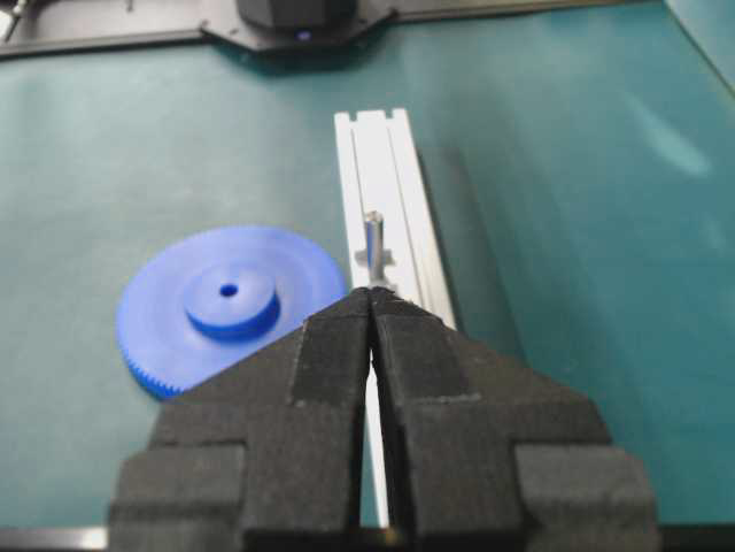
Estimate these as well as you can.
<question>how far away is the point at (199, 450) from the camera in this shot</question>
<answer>8.3cm.</answer>
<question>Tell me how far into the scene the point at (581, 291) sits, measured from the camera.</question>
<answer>50.4cm.</answer>
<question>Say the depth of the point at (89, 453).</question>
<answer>43.0cm.</answer>
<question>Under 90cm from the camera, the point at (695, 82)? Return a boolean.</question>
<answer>True</answer>
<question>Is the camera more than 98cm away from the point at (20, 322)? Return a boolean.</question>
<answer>False</answer>
